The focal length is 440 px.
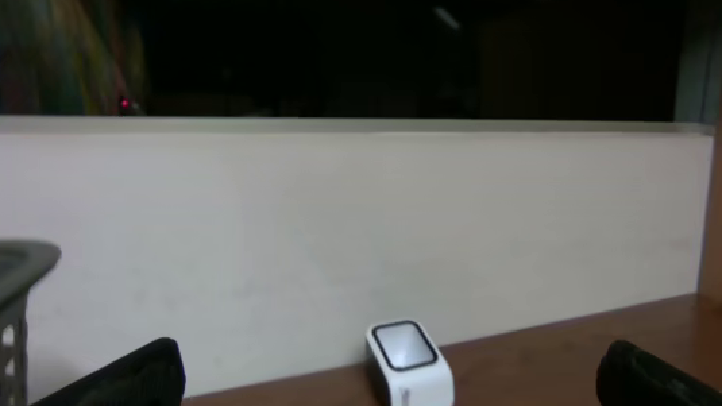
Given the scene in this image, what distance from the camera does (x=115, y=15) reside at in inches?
23.57

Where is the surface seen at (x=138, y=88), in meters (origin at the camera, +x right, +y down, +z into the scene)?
(-0.303, -0.156, 0.616)

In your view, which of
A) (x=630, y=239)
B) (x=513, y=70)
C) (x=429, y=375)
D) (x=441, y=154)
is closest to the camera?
(x=429, y=375)

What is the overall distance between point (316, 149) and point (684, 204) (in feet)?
2.64

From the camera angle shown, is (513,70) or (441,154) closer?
(441,154)

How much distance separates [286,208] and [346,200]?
86mm

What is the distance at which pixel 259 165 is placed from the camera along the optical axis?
0.60m

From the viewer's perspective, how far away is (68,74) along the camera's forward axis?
1.937 ft

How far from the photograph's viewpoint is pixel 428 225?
0.69m

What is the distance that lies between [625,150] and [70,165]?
89.3 cm

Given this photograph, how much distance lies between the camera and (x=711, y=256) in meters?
0.90

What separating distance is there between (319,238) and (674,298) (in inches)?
31.87

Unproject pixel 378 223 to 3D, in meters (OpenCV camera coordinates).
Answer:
(0.027, 0.031, 0.666)

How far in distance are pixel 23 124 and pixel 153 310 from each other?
270mm

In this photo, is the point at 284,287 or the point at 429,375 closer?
the point at 429,375

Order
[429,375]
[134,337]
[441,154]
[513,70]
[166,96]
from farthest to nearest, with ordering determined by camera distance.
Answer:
[513,70]
[441,154]
[166,96]
[134,337]
[429,375]

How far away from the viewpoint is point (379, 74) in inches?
28.12

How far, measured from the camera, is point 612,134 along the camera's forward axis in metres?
0.80

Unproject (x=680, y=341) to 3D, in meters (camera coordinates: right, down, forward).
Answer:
(0.559, 0.243, 0.722)

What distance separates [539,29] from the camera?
2.619 feet

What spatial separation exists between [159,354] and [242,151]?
0.52 m

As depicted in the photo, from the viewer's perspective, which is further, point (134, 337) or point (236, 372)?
point (236, 372)

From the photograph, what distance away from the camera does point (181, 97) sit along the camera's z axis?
63.3 cm
